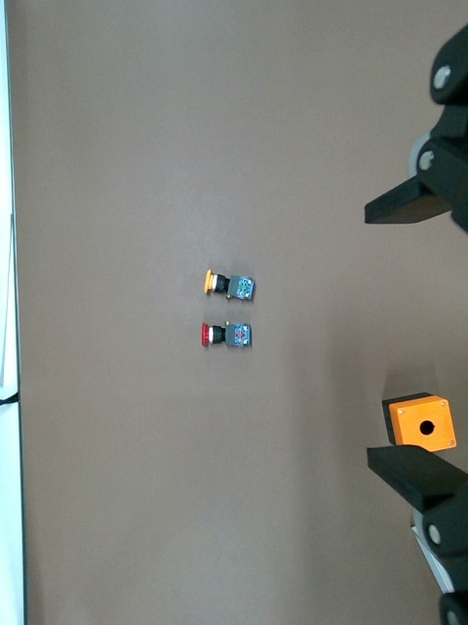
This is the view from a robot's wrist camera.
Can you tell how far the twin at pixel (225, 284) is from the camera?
Around 23.7 inches

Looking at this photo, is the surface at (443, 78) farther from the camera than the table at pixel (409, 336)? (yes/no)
No

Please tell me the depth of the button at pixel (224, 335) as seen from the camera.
Around 23.8 inches

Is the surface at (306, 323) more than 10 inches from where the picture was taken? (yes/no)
Yes

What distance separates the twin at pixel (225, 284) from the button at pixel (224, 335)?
Around 3.2 inches

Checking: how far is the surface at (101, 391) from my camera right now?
Around 24.4 inches

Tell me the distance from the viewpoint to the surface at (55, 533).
Around 24.2 inches

